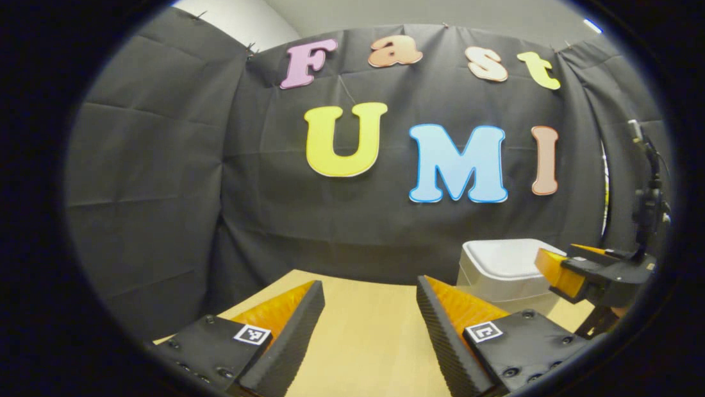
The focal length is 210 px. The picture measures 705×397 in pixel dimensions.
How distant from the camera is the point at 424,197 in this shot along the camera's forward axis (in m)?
0.707

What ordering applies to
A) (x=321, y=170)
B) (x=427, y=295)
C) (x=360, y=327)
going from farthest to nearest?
(x=321, y=170) → (x=360, y=327) → (x=427, y=295)

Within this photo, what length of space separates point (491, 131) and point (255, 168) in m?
1.032

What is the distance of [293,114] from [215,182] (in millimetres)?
603

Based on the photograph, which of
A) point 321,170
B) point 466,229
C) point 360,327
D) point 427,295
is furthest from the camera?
point 321,170

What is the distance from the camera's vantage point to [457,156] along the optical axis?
2.151 ft

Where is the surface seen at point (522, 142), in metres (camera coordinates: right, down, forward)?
(0.657, -0.245, 0.566)

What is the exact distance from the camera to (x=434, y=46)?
66.0 cm

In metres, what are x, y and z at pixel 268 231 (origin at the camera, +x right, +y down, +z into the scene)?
(-0.393, 0.174, 0.895)

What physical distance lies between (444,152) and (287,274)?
2.832 feet

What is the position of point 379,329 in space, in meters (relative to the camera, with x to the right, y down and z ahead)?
(0.070, 0.428, 0.474)

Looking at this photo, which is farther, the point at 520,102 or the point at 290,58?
the point at 290,58

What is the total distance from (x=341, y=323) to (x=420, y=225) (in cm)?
47.1

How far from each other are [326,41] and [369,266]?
1302 mm

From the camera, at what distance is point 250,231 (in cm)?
91.8

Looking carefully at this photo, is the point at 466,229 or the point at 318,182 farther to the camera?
the point at 318,182

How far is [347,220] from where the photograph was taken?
805mm

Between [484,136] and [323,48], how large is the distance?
0.931 metres

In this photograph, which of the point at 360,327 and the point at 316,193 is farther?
the point at 316,193

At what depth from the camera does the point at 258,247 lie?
36.12 inches

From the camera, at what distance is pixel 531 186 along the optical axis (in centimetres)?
56.1

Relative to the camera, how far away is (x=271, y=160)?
0.873 meters

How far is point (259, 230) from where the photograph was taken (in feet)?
2.973
